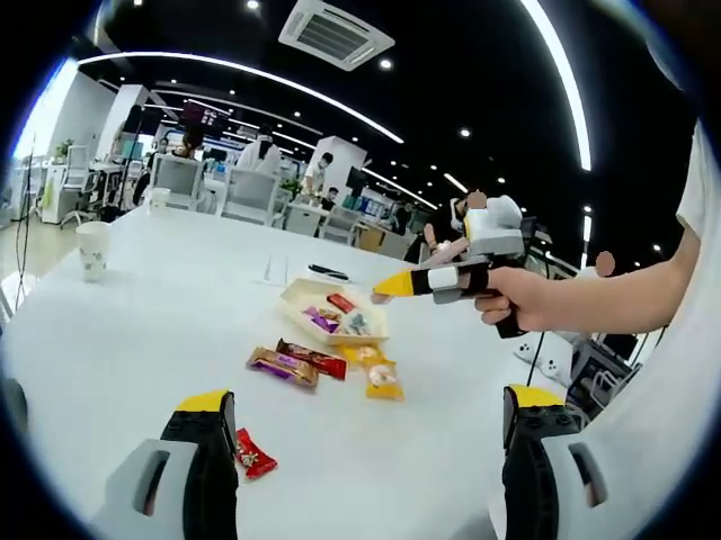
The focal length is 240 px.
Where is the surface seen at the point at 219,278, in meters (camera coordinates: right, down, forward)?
(-0.284, -0.004, 0.401)

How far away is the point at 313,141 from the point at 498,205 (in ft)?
20.361

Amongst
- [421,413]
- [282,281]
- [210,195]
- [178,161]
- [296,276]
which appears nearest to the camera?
[421,413]

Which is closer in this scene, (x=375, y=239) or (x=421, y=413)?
(x=421, y=413)

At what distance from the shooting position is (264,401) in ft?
0.683

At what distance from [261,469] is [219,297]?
295mm

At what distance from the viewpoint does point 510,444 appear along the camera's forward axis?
0.202 feet

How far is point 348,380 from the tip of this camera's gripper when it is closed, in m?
0.189

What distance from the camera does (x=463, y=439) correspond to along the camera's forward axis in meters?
0.241

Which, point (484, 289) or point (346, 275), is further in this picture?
point (346, 275)

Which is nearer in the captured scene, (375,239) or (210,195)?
(210,195)

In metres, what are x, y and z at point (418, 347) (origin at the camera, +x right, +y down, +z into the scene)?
(0.107, 0.134, 0.459)

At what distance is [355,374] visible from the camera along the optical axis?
31.2 centimetres

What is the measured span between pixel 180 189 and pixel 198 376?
1849 millimetres

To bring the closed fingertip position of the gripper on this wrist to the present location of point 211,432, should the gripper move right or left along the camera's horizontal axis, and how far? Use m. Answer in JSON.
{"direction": "left", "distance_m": 0.053}

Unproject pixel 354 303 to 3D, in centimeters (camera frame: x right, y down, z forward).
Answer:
(-2.4, 5.0, 52.0)

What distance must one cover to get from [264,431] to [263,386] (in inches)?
2.39

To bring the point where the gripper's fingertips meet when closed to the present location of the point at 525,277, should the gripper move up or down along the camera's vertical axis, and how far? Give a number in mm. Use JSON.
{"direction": "up", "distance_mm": 54}

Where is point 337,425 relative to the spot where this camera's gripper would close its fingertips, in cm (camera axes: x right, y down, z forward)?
(-2.7, 10.2, 9.1)

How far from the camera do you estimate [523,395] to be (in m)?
0.083

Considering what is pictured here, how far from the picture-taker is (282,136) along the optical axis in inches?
198.61

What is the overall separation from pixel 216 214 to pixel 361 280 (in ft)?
5.063

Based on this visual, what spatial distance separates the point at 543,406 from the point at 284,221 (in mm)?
2994

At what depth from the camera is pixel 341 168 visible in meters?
4.881

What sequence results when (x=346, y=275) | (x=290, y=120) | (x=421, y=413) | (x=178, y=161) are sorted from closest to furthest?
(x=421, y=413), (x=346, y=275), (x=178, y=161), (x=290, y=120)

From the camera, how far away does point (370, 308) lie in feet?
1.649

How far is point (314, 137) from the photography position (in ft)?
16.694
